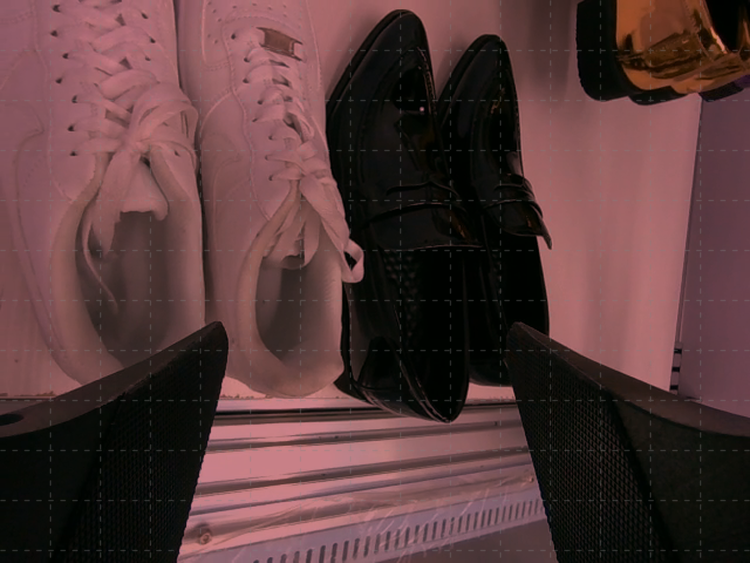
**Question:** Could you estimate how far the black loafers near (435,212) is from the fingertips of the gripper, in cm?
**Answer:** 17.7

